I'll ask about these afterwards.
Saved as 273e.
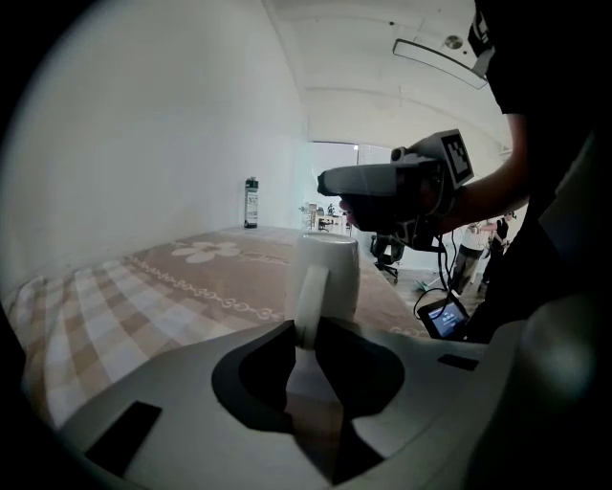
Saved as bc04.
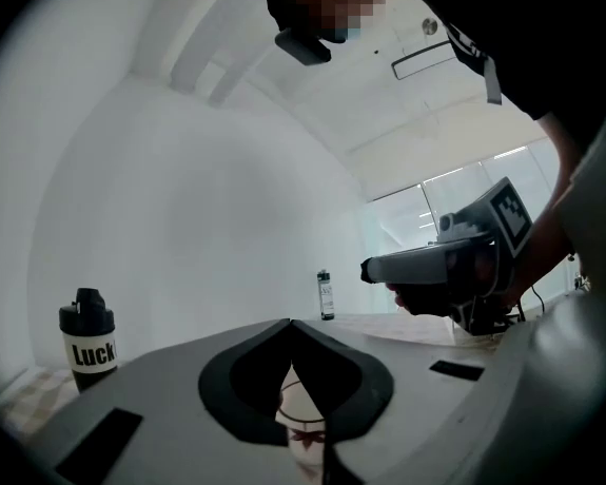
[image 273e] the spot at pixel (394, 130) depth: 7 feet
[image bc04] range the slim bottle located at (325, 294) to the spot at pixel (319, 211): 2 feet
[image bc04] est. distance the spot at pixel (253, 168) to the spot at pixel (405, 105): 9 feet
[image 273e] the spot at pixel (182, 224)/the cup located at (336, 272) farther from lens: the spot at pixel (182, 224)
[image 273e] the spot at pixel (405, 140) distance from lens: 7 feet
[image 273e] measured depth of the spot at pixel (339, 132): 7 feet
